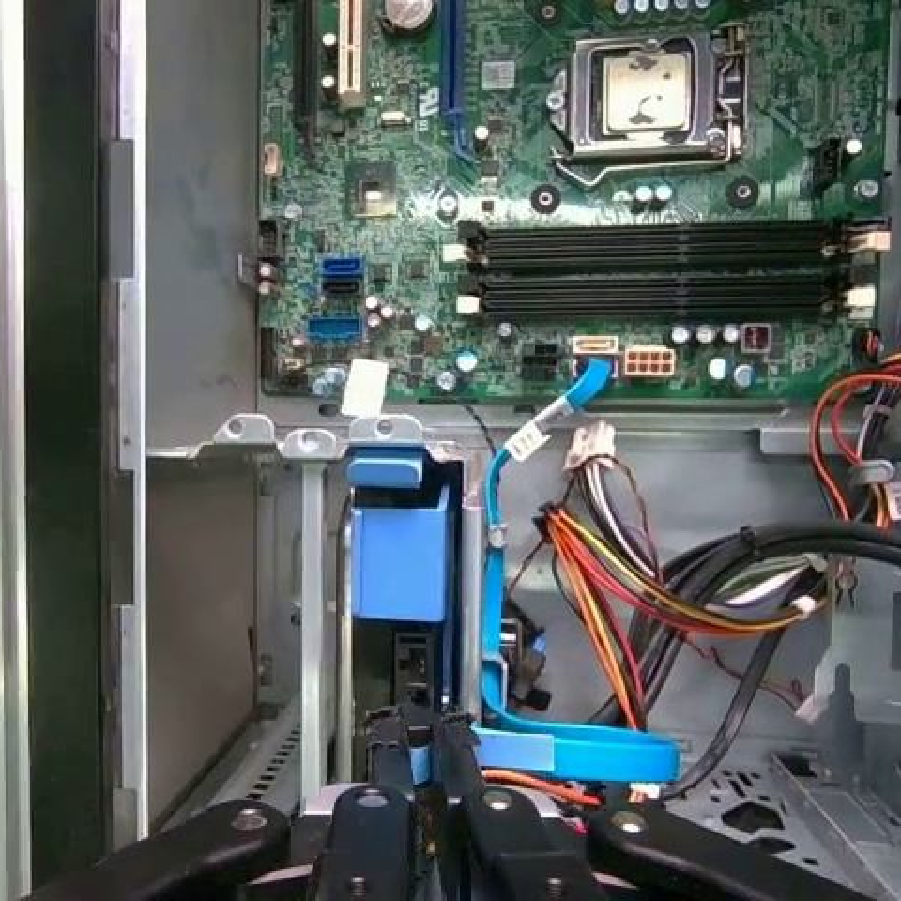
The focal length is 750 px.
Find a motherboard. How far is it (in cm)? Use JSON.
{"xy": [519, 188], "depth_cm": 30.4}
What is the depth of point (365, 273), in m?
0.315
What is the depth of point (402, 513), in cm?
17.4
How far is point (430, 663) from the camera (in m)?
0.178
